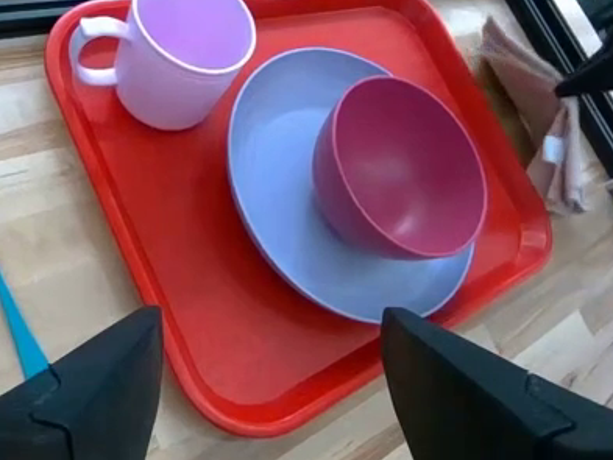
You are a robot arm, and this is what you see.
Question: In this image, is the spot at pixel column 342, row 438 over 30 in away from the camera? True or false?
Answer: False

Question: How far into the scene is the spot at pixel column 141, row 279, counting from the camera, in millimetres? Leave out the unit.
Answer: 326

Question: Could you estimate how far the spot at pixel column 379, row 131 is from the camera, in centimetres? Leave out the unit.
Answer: 44.5

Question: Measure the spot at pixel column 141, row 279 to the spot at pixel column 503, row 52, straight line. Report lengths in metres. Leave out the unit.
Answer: 0.529

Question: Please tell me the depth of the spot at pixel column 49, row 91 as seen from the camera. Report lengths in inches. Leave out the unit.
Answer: 14.1

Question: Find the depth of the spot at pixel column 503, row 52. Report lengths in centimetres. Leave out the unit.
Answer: 64.7

